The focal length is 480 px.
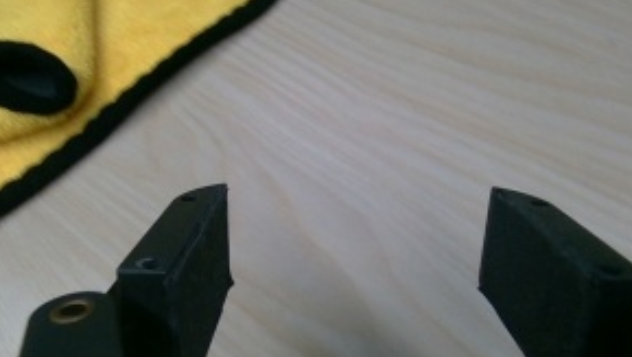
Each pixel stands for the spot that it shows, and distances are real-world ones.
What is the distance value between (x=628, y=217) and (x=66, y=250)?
18.4 centimetres

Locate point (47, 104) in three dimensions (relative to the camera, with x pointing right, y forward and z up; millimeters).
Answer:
(-104, 182, 29)

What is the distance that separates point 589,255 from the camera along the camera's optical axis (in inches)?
2.86

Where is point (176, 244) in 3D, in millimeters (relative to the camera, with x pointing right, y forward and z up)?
(-22, 74, -10)

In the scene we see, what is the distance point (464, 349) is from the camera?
0.13m

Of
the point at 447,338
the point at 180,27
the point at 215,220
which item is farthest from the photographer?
the point at 180,27

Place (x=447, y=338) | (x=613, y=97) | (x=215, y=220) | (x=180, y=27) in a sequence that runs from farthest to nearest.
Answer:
1. (x=180, y=27)
2. (x=613, y=97)
3. (x=447, y=338)
4. (x=215, y=220)

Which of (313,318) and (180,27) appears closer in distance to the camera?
(313,318)

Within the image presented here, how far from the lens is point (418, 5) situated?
0.695 ft

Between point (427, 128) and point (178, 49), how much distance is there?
0.359 ft

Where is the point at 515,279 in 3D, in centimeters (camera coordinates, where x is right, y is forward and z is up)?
(3.7, 9.0, -1.9)

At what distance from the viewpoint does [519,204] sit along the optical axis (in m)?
0.09

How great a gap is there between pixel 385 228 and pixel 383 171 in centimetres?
2.2

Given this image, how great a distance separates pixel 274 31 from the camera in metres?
0.21

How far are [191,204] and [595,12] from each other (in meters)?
0.19

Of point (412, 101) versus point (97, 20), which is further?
point (97, 20)

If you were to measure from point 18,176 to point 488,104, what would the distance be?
17.9 centimetres

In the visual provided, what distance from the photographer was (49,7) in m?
0.22

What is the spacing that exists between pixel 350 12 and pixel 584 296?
0.17 m

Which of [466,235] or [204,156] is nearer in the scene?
[466,235]

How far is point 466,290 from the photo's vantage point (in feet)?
0.47

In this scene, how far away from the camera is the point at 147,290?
0.216 feet

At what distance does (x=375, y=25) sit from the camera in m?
0.21
